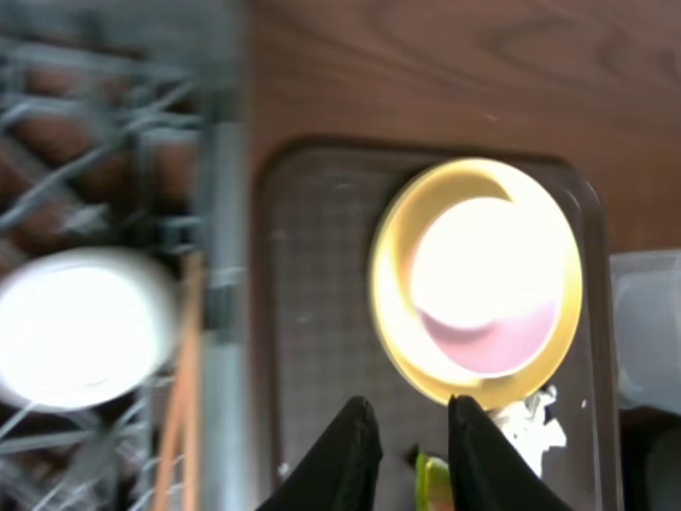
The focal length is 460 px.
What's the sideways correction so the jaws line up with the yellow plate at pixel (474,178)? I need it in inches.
right 2.0
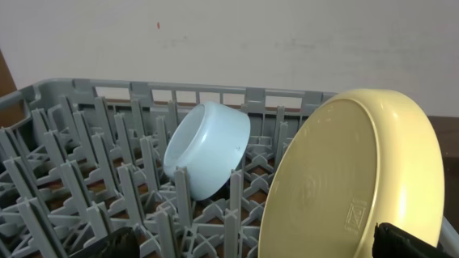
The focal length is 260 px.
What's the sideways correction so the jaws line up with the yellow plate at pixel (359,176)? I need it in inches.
right 2.3
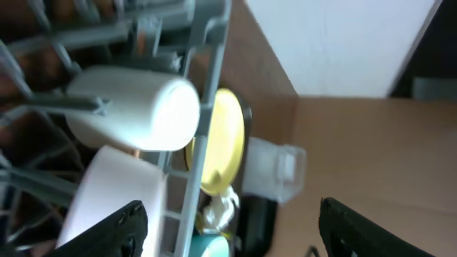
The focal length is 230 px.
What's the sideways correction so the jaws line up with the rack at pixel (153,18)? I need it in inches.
left 3.4
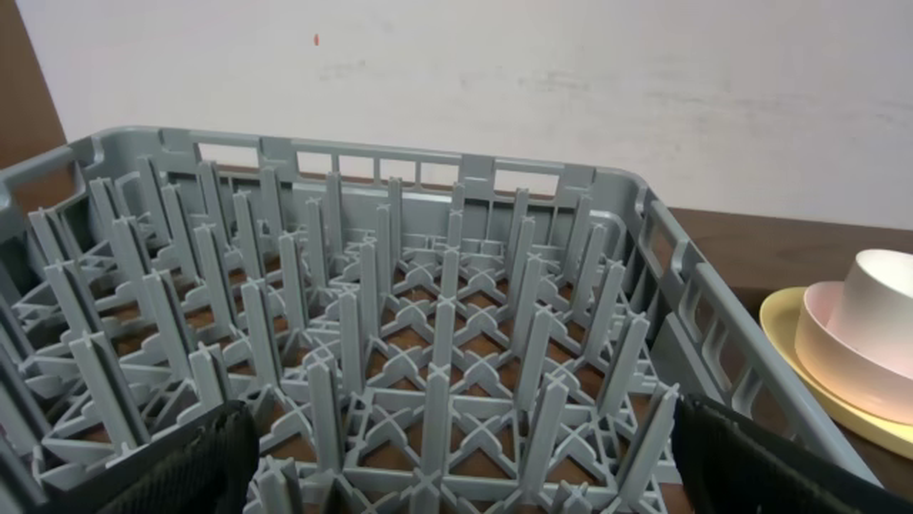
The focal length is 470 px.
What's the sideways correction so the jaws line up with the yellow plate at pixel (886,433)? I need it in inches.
right 10.8
